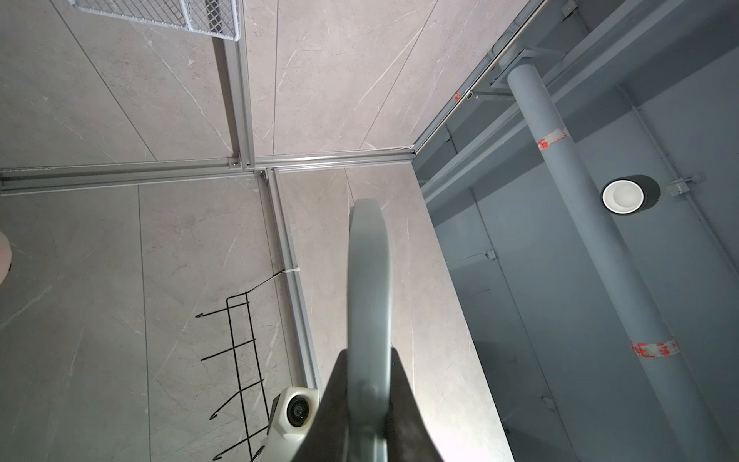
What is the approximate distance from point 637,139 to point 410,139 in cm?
205.4

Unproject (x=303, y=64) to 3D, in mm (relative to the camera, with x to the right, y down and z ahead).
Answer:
(-120, -263, 471)

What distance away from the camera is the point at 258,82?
47.8 cm

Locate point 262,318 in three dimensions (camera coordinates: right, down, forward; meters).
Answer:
(-0.243, 0.210, 0.589)

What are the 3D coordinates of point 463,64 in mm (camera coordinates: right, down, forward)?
(216, -330, 590)

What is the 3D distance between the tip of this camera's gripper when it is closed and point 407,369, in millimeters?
652

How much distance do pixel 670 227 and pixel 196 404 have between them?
267.2 centimetres

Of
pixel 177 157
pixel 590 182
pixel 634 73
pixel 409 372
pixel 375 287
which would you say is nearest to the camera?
pixel 375 287

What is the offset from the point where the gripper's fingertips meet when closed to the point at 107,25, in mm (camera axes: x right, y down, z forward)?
(-342, -288, 244)

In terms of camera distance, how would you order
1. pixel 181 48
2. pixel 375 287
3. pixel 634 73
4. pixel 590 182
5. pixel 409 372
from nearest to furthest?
1. pixel 375 287
2. pixel 181 48
3. pixel 409 372
4. pixel 590 182
5. pixel 634 73

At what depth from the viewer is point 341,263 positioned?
69.6cm

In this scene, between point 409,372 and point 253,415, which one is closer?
point 253,415

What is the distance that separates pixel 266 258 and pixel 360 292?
0.628 meters

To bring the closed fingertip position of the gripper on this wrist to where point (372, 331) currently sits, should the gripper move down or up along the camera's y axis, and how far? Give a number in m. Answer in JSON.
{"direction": "up", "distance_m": 0.025}

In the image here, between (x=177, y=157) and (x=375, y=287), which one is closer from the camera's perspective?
(x=375, y=287)

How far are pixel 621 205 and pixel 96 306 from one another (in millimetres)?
1917

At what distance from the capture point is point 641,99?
1.791 meters

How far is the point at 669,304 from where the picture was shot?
1.772 m

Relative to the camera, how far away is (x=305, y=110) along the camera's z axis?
57.8cm

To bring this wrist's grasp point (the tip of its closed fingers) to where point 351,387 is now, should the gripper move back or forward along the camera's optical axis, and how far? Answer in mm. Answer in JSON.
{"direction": "back", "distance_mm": 28}

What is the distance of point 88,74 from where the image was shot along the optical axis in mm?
384

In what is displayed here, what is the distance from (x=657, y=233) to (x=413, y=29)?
2360 mm

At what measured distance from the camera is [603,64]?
159.2cm

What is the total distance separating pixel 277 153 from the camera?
689 mm

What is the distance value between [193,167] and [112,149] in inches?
5.50

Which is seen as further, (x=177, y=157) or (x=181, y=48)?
(x=177, y=157)

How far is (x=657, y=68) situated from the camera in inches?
66.95
